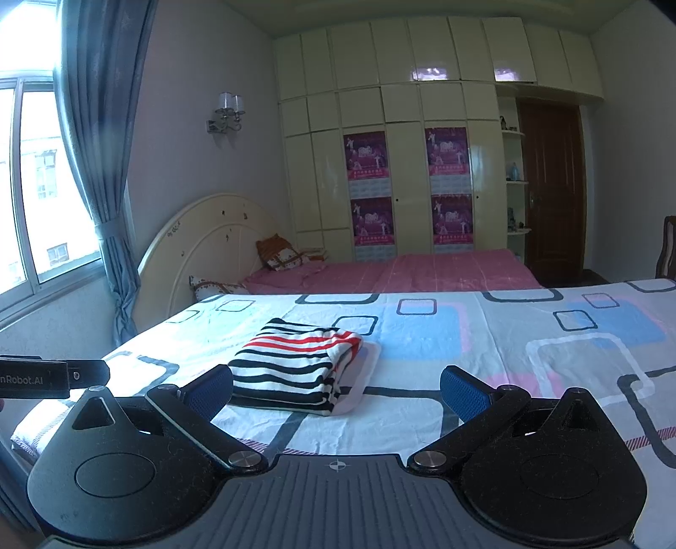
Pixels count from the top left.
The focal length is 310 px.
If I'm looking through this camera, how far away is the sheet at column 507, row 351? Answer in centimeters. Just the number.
52.9

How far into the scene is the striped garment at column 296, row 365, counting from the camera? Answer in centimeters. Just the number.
50.4

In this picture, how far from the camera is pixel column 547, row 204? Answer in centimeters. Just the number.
267.0

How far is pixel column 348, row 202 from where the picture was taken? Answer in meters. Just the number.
2.737

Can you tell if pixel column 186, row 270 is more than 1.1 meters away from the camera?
Yes.

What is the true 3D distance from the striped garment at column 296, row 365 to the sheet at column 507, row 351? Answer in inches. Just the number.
15.4

